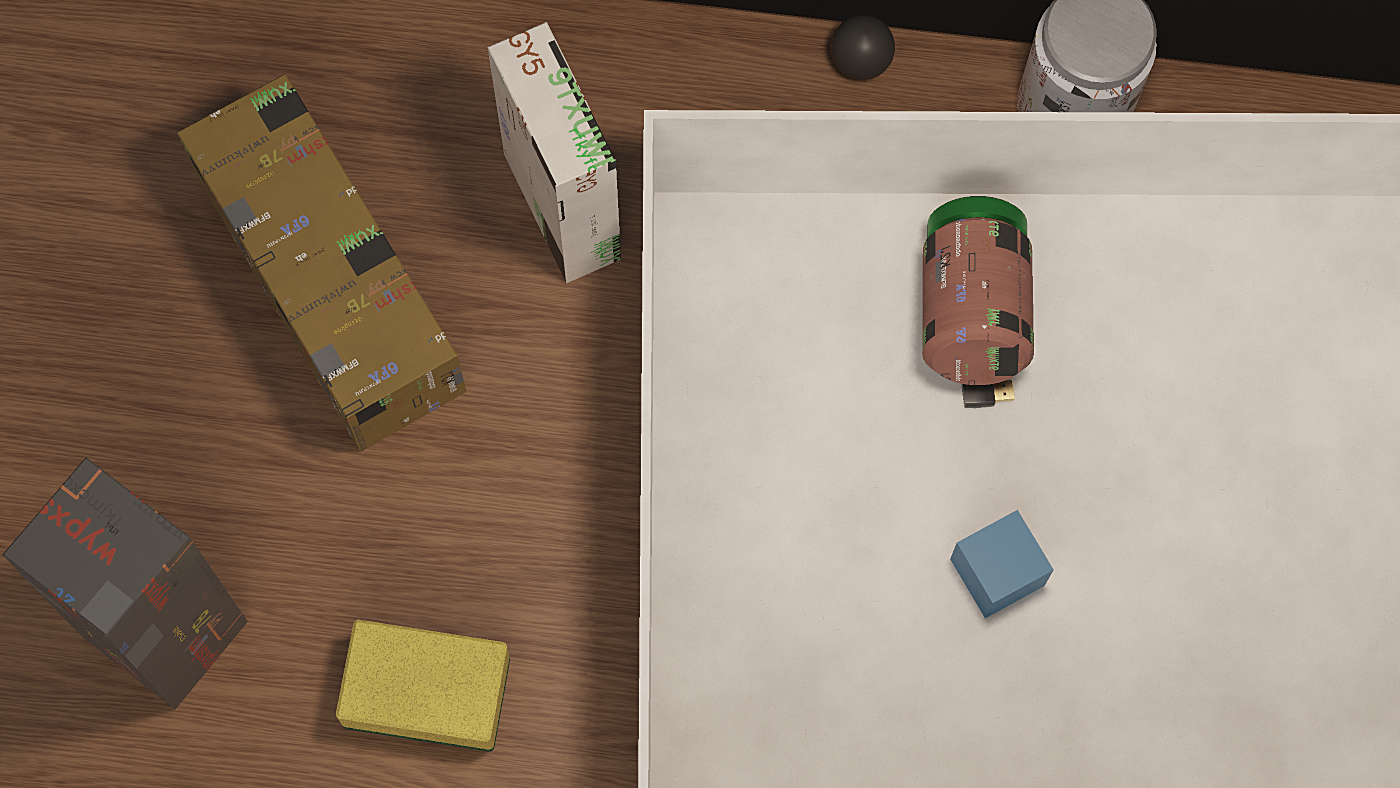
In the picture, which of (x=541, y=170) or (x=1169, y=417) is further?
(x=1169, y=417)

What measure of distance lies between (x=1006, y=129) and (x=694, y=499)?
0.930ft

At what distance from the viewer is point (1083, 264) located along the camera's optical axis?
1.694 meters

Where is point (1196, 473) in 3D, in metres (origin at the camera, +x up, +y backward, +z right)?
(-0.047, -1.656, 0.295)

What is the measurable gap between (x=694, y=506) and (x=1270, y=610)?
1.126 ft

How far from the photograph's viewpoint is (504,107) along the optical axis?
1.605m

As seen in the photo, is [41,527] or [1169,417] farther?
[1169,417]

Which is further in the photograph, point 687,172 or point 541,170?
point 687,172

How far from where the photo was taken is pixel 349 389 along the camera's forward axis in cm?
159.3

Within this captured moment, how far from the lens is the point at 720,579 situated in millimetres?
1635

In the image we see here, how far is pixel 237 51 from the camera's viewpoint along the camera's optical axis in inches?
68.23

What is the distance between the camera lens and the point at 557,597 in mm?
1634

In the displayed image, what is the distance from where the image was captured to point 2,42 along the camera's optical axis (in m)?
1.733

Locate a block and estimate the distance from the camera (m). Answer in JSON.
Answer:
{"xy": [1001, 563], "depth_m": 1.597}

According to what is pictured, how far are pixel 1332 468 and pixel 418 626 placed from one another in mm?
550

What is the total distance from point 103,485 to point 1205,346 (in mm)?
663

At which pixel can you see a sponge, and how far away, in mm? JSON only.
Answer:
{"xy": [423, 685], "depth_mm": 1581}

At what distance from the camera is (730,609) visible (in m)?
1.629

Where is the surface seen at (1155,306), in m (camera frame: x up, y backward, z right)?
(0.053, -1.686, 0.276)
